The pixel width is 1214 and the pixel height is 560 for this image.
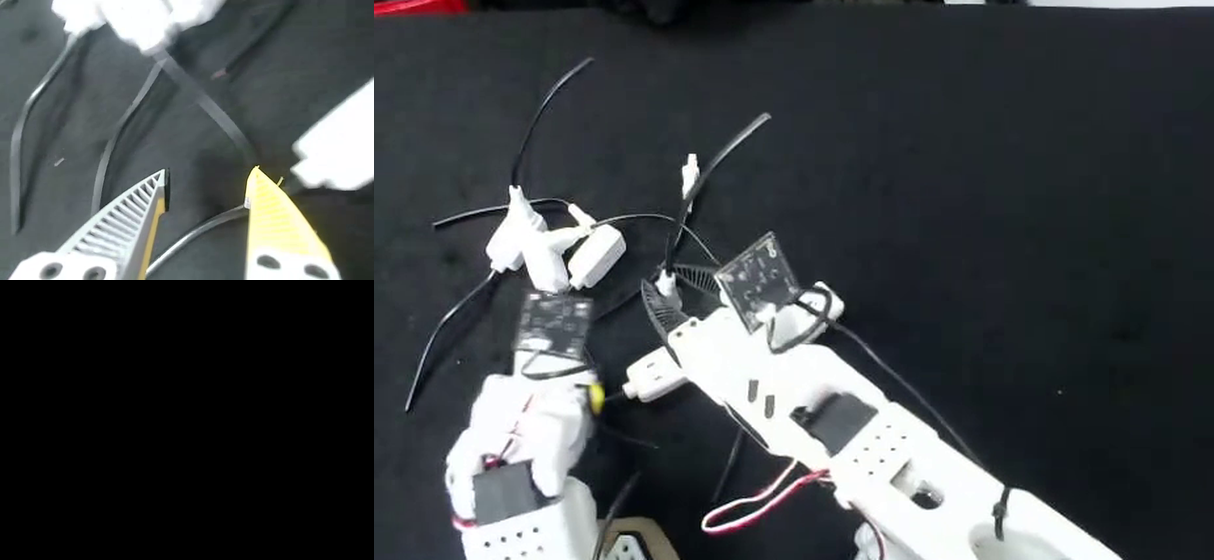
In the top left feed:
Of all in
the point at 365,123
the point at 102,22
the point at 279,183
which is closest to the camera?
the point at 365,123

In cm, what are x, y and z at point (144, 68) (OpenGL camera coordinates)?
(-2.2, 4.2, -16.4)

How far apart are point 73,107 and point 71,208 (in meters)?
0.065

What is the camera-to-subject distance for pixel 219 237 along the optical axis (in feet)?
0.459

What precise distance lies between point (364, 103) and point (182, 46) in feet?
0.322

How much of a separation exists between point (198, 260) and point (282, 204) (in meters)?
0.064

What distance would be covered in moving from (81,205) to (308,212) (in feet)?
0.421

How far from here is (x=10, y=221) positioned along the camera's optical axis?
0.583ft

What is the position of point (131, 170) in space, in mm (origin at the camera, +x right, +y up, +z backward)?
(-30, -20, -158)

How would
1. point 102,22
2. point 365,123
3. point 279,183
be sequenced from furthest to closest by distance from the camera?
point 102,22, point 279,183, point 365,123

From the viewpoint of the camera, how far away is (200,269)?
5.53 inches

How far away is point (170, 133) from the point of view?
0.506ft

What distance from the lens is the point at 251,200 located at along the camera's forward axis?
0.354ft

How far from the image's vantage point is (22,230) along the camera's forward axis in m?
0.174

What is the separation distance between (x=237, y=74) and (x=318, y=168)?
2.51 inches

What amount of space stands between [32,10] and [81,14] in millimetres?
66

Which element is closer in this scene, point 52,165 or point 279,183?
point 279,183

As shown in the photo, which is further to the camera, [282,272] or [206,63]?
[206,63]

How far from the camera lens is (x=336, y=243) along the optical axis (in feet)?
0.410

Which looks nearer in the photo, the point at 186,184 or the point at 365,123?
the point at 365,123

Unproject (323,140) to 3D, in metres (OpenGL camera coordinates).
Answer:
(0.064, -0.002, -0.120)

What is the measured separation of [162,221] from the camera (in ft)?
0.490

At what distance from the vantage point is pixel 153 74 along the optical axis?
0.162m
